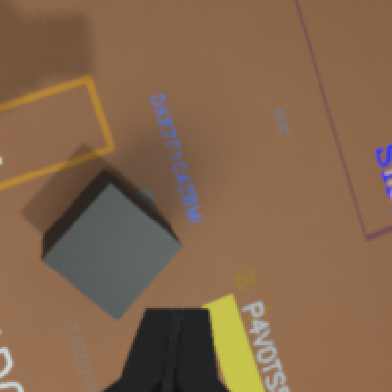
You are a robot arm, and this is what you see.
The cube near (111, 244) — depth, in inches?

9.5

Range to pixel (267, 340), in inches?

11.4

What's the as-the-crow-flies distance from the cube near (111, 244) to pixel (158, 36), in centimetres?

7.2

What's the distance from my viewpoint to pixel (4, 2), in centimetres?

25.2

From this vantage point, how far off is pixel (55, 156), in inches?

10.4

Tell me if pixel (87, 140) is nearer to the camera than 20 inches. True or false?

True.

